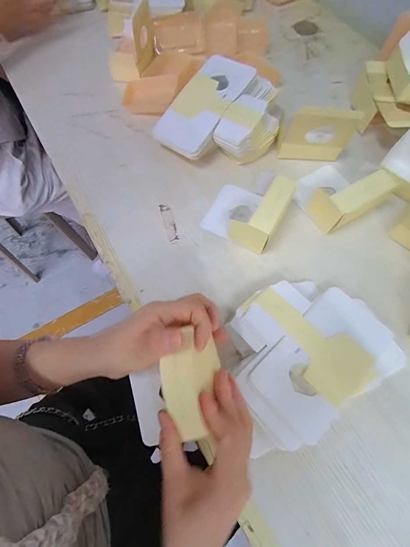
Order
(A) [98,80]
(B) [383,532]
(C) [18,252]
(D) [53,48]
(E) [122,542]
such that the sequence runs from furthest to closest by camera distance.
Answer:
(C) [18,252], (D) [53,48], (A) [98,80], (E) [122,542], (B) [383,532]

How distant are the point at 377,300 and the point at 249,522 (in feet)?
1.030

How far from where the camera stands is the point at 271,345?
35.8 cm

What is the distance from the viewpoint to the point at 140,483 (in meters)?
0.430

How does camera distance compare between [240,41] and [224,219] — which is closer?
[224,219]

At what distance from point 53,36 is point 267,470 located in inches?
35.95

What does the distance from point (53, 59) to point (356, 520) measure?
3.010ft

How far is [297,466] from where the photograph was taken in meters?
0.335

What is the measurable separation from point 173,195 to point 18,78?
1.423 feet

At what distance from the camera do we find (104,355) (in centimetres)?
26.0

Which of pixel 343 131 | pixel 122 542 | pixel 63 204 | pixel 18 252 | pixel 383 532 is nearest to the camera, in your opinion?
pixel 383 532

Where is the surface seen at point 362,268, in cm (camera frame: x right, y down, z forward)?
(23.1, -0.7, 42.9)

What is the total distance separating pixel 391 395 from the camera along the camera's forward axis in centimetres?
36.0

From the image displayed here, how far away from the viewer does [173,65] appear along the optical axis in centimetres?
57.6

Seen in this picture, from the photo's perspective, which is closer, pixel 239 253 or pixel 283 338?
pixel 283 338

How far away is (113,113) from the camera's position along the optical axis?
546mm

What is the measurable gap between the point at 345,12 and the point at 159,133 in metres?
0.500

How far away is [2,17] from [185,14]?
0.346 meters

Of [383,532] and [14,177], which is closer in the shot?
[383,532]

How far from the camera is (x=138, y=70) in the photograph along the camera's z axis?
54.0 cm

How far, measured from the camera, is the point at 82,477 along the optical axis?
1.055ft

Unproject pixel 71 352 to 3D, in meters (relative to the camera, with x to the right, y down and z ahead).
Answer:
(-0.125, 0.074, 0.274)

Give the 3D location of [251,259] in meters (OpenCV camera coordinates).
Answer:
(0.068, -0.021, 0.431)
